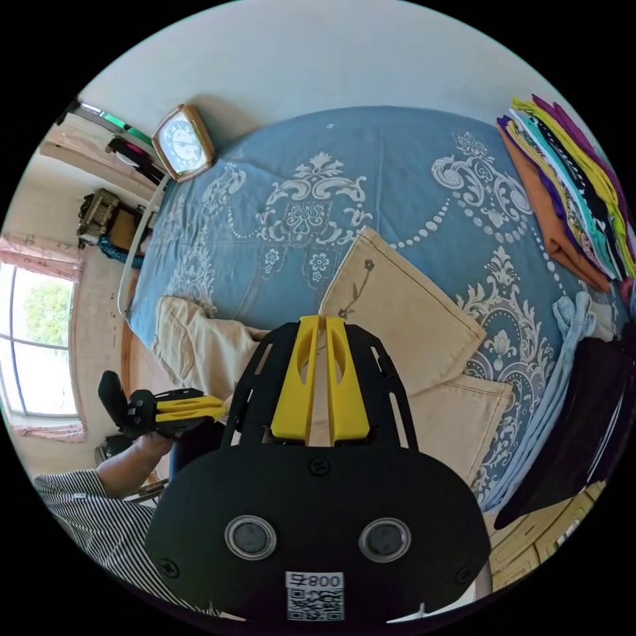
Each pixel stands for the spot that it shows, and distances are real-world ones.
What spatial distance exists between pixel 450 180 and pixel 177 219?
100.1 centimetres

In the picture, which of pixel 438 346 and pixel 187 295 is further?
pixel 187 295

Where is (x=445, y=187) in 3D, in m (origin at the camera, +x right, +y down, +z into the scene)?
(0.251, -0.272, 0.261)

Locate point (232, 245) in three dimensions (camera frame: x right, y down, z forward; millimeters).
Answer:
(-236, -212, 445)

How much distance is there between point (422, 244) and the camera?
0.28 m

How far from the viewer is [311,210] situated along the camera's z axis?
0.37 metres

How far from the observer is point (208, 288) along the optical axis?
0.46m

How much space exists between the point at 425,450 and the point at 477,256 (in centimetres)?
33.7

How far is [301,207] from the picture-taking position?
376mm

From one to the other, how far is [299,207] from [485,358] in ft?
1.55

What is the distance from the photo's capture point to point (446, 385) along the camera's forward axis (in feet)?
0.79

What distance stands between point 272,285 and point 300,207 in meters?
0.19

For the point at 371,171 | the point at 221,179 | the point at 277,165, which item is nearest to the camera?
the point at 371,171

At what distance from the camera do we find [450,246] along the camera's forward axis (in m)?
0.26

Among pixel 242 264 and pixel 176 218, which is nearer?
pixel 242 264

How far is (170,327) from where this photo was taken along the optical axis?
1.449ft

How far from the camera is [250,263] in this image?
1.349ft

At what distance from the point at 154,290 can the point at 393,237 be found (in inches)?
36.21

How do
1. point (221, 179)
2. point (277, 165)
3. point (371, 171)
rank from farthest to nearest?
point (221, 179)
point (277, 165)
point (371, 171)

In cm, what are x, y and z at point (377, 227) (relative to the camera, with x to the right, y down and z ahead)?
(10.6, -17.9, 31.0)

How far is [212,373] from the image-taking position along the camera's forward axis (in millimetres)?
357

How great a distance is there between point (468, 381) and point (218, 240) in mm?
678
